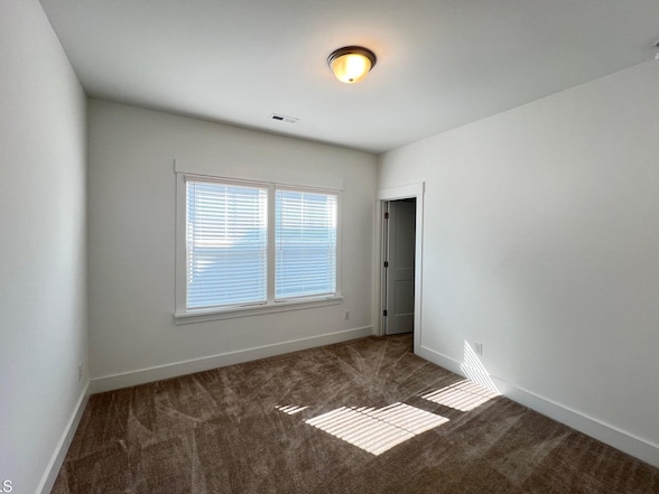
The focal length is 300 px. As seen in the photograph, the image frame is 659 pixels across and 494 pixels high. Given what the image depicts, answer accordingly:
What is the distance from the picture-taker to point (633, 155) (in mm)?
2137

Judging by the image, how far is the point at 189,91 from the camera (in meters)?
2.61

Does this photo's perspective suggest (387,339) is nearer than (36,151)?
No

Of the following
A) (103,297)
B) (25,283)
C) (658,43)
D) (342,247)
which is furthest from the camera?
(342,247)

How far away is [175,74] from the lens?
2.34 meters

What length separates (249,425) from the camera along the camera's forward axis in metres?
2.44

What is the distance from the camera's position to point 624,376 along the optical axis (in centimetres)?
220

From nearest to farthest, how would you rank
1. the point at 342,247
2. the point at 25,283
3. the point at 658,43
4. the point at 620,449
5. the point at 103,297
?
the point at 25,283 → the point at 658,43 → the point at 620,449 → the point at 103,297 → the point at 342,247

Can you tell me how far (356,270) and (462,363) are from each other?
5.90 feet

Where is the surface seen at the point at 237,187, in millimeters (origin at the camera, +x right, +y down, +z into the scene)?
(-1069, -691, 3514)

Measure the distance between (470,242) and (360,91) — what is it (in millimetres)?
1930

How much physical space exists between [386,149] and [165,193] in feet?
9.49

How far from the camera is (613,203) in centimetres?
224

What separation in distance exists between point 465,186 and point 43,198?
3505 millimetres

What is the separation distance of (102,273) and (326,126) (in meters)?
2.71

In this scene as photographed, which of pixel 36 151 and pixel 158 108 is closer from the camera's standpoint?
pixel 36 151

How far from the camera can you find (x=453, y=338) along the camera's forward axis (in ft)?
11.4

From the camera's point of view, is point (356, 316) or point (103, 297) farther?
point (356, 316)

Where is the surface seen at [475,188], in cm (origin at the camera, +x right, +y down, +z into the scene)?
(155, -62, 321)

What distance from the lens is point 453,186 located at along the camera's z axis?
3447mm

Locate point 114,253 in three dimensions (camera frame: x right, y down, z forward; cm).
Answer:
(-204, 6, 290)

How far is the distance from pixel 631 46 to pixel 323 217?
3162 millimetres

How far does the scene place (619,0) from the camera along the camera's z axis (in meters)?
1.55
